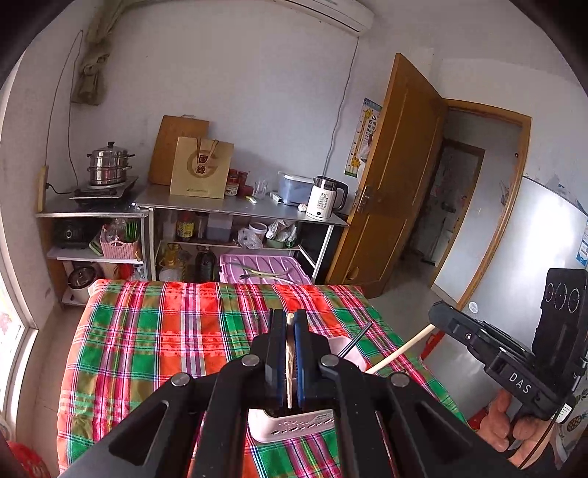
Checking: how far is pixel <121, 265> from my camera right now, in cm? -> 113.3 centimeters
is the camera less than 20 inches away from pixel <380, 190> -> no
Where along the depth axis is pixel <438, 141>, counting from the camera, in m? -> 1.417 meters
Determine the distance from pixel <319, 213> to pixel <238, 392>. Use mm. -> 1246 millimeters
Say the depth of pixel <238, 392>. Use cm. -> 6.3 centimeters
